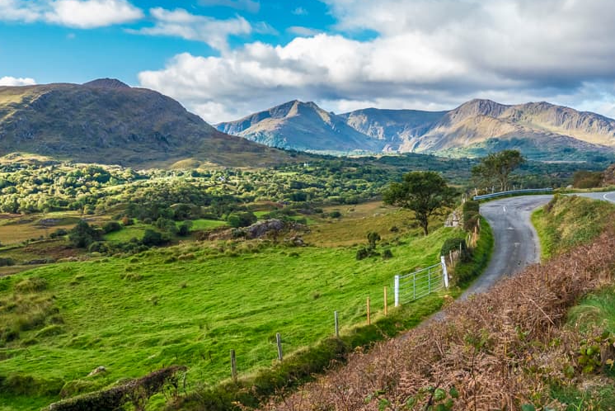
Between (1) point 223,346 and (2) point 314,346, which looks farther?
(1) point 223,346

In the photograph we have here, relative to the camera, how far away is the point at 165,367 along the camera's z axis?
17.3 metres

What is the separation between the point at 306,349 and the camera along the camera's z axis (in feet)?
53.8

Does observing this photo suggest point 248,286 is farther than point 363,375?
Yes

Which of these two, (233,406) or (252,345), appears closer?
(233,406)

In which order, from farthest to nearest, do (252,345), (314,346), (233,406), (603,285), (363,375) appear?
1. (252,345)
2. (314,346)
3. (233,406)
4. (603,285)
5. (363,375)

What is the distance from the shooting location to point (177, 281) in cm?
3999

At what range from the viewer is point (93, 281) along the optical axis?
4024 centimetres

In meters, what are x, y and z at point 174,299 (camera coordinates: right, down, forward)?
(-11.17, 8.21, 33.83)

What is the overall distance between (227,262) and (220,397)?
3260 centimetres

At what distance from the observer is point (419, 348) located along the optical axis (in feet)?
27.0

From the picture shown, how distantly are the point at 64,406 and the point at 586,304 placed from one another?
49.5ft

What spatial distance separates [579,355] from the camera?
577 centimetres

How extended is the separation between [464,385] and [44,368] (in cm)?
2282

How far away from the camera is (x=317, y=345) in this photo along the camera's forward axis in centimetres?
1663

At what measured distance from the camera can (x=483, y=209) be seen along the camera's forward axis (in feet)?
153

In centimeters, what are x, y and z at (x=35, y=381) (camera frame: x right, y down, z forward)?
(-1233, 815, 1870)

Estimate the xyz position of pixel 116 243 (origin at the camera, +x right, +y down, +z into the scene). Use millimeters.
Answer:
(-39194, 8180, 84338)

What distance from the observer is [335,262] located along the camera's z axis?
39.7 metres

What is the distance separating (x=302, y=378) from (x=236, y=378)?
254 cm

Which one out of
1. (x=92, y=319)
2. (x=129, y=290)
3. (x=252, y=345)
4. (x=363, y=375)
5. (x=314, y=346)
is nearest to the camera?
(x=363, y=375)

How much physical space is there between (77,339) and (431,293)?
22.5m

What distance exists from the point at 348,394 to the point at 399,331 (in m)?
12.2
